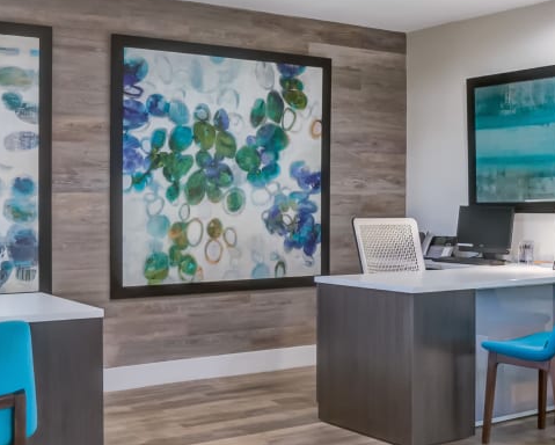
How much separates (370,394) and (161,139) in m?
2.14

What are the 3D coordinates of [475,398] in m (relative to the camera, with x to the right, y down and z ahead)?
(1.06, 0.95, 4.61)

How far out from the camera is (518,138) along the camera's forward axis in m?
5.96

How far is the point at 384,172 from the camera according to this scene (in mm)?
6637

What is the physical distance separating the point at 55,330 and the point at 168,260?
2.49 meters

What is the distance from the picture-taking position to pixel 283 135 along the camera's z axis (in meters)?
5.98

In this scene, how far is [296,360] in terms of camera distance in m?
6.09

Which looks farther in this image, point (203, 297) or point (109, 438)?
point (203, 297)

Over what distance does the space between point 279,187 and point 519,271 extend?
1.74m

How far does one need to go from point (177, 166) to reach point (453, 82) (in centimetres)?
227

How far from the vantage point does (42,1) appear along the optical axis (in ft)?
15.9

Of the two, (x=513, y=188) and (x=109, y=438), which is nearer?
(x=109, y=438)

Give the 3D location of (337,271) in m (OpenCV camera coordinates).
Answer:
(0.45, 0.38, 6.38)

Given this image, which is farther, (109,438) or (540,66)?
(540,66)

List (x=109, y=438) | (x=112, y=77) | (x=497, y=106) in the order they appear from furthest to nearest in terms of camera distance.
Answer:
(x=497, y=106) → (x=112, y=77) → (x=109, y=438)

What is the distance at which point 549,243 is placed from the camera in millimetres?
5837

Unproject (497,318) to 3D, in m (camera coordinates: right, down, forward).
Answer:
(1.20, 0.53, 4.76)

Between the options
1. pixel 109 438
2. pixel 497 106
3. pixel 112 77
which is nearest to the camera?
pixel 109 438

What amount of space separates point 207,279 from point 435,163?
2.07 meters

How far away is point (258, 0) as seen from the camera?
5.54m

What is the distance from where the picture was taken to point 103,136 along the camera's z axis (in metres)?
5.09

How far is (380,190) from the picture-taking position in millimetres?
6610

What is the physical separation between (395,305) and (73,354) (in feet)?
5.78
